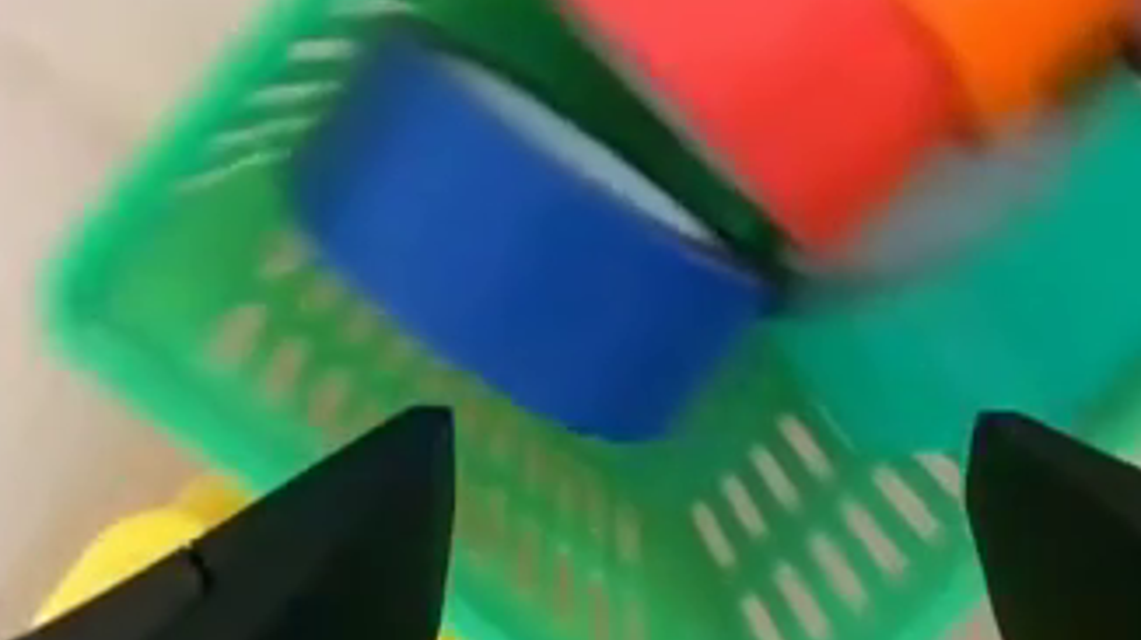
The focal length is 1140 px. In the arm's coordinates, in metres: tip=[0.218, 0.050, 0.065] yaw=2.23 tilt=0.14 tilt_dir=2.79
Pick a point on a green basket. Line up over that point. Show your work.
Green basket: at (712, 575)
Where the gripper would land: (667, 333)
Offset right in the image ≈ 0.011 m
Offset up in the image ≈ -0.046 m
Image right, in the arm's axes = (cos(yaw), sin(yaw)) = (cos(2.23), sin(2.23)) = (-0.612, 0.790)
Image up, in the arm's axes = (-sin(yaw), cos(yaw)) = (-0.790, -0.612)
Move = offset right × image right + offset up × image up = 0.011 × (-0.612, 0.790) + (-0.046) × (-0.790, -0.612) = (0.030, 0.037) m
Target = tip + move = (0.218, 0.050) + (0.030, 0.037) = (0.248, 0.087) m
Length of the move = √(0.030² + 0.037²) = 0.048 m
Already lined up (within 0.02 m)? 0.048 ≥ 0.02, so no
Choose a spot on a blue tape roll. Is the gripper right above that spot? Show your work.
Blue tape roll: at (519, 250)
Where the gripper would land: (667, 333)
Offset right in the image ≈ -0.018 m
Offset up in the image ≈ 0.013 m
Image right, in the arm's axes = (cos(yaw), sin(yaw)) = (cos(2.23), sin(2.23)) = (-0.612, 0.790)
Image up, in the arm's axes = (-sin(yaw), cos(yaw)) = (-0.790, -0.612)
Move = offset right × image right + offset up × image up = -0.018 × (-0.612, 0.790) + 0.013 × (-0.790, -0.612) = (0.001, -0.022) m
Target = tip + move = (0.218, 0.050) + (0.001, -0.022) = (0.219, 0.028) m
Length of the move = √(0.001² + (-0.022)²) = 0.022 m
Lined up (within 0.02 m)? 0.022 ≥ 0.02, so no
